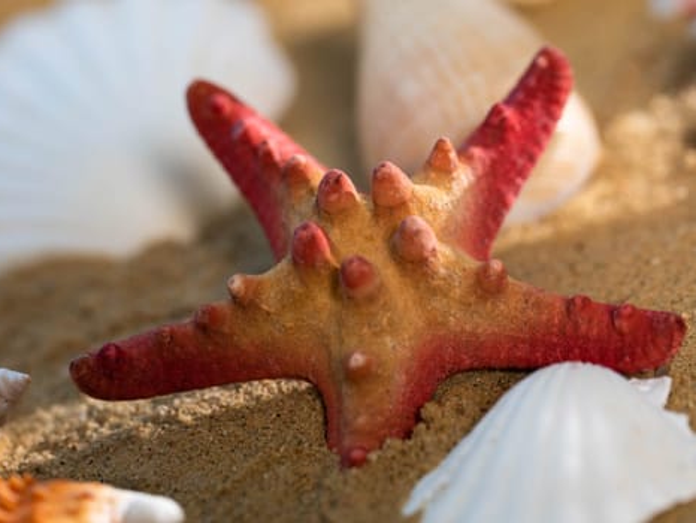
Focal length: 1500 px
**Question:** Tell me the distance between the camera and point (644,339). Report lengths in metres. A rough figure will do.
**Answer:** 0.21 m.

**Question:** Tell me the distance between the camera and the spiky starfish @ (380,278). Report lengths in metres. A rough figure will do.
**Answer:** 0.21 m.

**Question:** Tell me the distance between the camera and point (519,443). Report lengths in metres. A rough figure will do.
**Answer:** 0.20 m.

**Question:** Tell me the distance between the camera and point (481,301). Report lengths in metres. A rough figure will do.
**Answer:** 0.21 m.

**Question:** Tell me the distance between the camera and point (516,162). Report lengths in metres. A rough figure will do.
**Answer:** 0.23 m.

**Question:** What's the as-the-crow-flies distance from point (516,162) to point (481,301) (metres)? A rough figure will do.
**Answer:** 0.03 m.

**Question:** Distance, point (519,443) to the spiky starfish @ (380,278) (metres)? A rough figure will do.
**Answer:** 0.03 m.

